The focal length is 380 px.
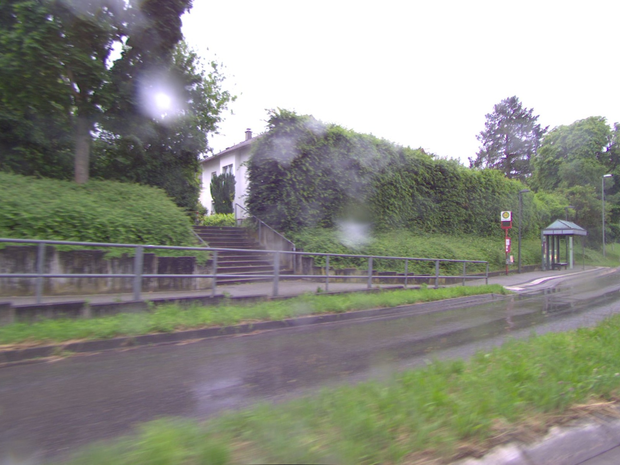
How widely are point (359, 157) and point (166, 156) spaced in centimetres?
801

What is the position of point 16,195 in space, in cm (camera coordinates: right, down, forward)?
(-632, -77, 790)

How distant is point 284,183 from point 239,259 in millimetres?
3198

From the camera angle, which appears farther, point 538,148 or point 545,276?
point 538,148

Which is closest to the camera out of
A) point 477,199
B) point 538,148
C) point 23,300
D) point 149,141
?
point 23,300

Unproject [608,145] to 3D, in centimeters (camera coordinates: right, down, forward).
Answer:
(3388, -949, 4530)

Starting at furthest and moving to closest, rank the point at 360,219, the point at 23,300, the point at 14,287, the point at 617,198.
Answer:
the point at 617,198
the point at 360,219
the point at 14,287
the point at 23,300

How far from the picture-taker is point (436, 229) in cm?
2080

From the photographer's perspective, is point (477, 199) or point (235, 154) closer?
point (477, 199)

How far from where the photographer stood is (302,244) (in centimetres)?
1293

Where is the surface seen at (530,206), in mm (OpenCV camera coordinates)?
(17472, -1992, 31245)

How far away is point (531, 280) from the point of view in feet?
56.9

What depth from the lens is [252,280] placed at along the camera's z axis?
11045 millimetres

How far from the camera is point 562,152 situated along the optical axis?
46.7 meters

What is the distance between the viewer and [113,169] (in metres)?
15.2

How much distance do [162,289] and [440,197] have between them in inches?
646

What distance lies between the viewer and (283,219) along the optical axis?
1354 cm

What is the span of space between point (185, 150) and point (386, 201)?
30.3 ft

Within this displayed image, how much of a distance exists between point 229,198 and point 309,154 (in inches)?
758

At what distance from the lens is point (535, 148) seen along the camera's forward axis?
4888 centimetres

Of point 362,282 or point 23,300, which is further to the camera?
point 362,282

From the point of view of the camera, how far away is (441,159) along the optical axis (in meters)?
21.0

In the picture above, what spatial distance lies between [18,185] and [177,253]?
3814 millimetres
